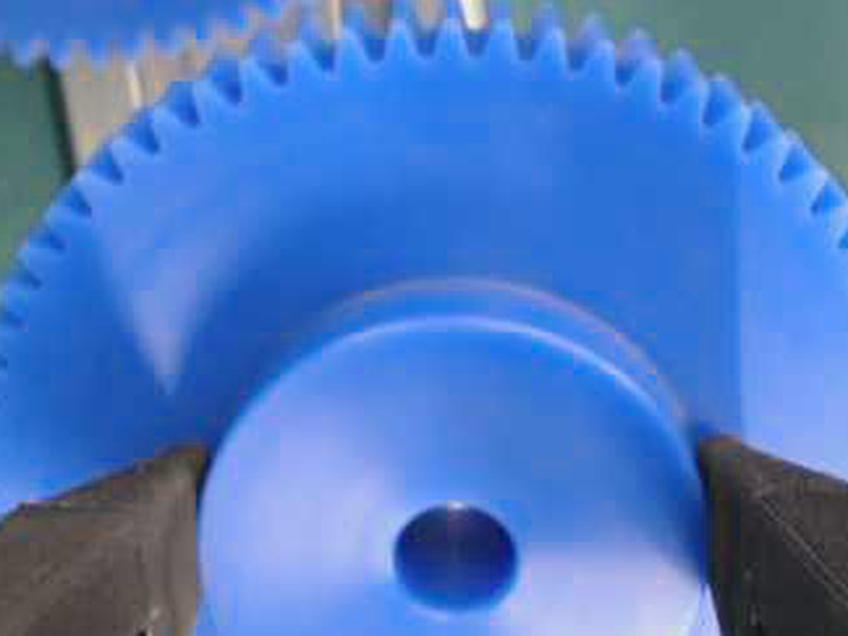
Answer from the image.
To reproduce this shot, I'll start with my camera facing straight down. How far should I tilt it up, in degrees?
19

